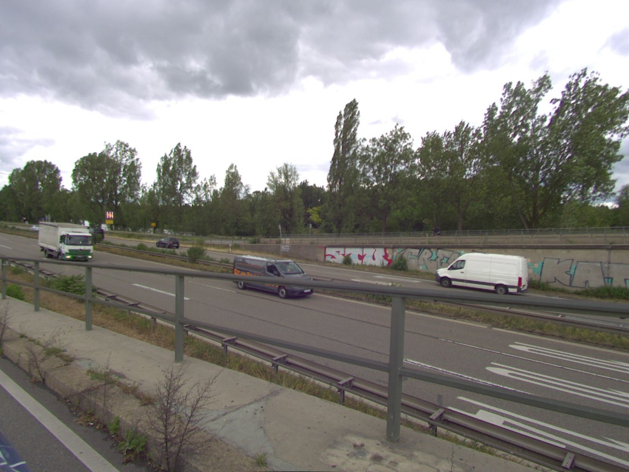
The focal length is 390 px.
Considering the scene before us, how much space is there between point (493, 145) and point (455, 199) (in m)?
7.23

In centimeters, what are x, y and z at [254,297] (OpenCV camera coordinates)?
(-333, 327, 2150)

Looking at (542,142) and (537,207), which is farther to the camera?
(537,207)

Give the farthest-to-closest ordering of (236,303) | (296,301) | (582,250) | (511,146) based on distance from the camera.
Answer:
(511,146) → (582,250) → (296,301) → (236,303)

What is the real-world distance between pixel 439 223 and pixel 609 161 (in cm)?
1865

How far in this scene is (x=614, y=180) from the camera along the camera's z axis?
4237 centimetres

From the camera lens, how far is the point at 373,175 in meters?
45.0

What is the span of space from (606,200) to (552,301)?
65.9 feet

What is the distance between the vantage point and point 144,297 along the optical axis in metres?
20.0

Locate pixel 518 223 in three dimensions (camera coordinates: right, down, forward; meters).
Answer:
(23.00, -1.35, 45.49)

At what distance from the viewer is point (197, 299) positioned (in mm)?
20059

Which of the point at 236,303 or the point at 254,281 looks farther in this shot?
the point at 254,281

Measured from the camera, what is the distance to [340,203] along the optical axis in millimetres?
51282

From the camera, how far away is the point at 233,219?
7201 centimetres

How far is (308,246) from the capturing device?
1729 inches

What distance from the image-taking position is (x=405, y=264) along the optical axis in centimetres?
3620

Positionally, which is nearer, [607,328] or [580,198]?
[607,328]

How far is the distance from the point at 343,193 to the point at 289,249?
1482 cm

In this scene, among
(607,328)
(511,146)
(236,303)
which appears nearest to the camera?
(607,328)

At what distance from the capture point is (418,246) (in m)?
35.5

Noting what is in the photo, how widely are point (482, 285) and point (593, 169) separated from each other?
18323 millimetres

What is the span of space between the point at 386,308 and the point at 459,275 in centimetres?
1031

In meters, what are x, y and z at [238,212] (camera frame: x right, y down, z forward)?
(-14.12, -4.11, 71.69)
